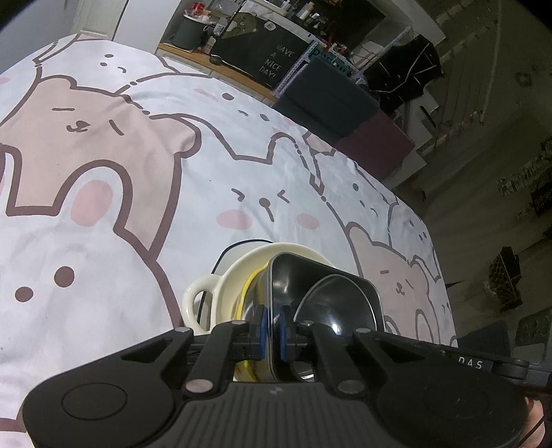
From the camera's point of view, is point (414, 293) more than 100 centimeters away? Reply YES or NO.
NO
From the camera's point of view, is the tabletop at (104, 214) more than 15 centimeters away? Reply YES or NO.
YES
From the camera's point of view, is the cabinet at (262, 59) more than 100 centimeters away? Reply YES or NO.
YES
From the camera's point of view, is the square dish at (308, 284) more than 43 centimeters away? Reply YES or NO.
NO
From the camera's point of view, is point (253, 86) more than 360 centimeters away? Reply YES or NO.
NO
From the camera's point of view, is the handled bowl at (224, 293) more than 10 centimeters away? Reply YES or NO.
YES
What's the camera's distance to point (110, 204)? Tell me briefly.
The camera is 23.1 centimeters from point (110, 204).
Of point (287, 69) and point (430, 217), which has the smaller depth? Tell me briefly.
Should be point (287, 69).
